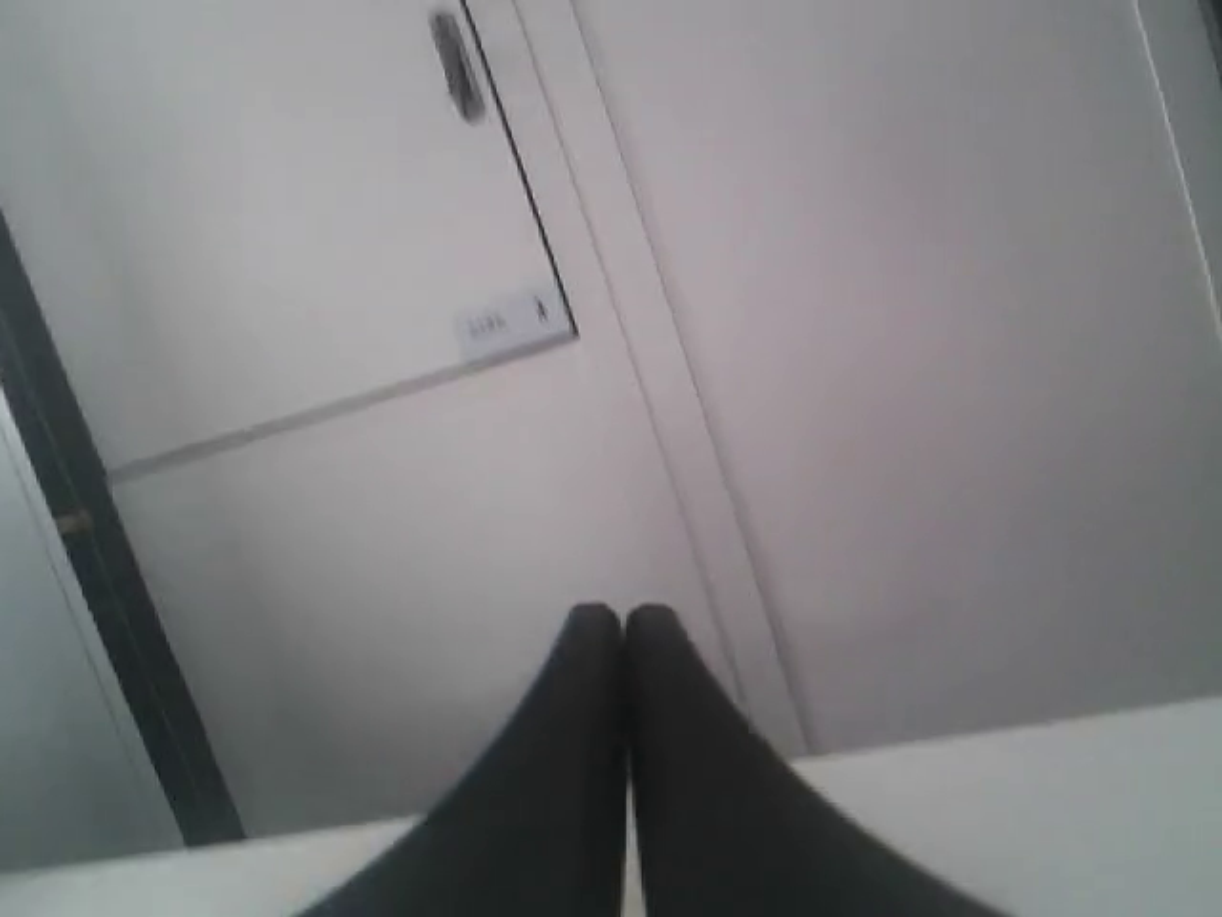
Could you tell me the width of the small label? 0.055 m.
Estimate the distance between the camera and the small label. 1.011 m.
